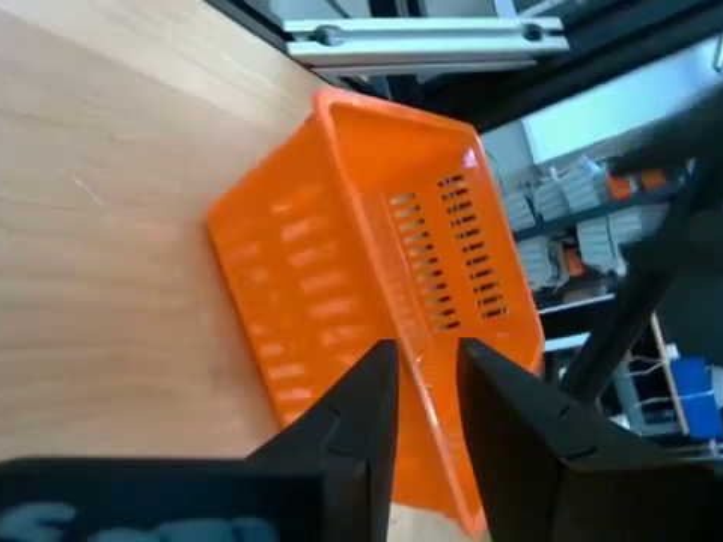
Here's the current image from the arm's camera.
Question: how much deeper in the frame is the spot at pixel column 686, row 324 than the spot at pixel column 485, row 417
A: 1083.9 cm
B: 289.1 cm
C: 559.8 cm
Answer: B

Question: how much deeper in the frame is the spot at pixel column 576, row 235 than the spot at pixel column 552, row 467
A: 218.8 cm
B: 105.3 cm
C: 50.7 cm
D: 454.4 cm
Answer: A

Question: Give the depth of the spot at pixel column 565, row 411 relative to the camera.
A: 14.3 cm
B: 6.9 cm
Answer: B

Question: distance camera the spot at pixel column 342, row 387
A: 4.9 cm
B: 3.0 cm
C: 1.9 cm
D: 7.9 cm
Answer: D

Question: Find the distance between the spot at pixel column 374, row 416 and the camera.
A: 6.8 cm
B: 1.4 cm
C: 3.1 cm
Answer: A

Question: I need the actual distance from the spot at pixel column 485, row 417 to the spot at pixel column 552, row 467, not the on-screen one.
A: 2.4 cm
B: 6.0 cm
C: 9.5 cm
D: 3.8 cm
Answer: A

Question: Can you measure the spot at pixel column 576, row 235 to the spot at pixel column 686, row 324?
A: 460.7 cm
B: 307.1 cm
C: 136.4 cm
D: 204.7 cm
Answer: C

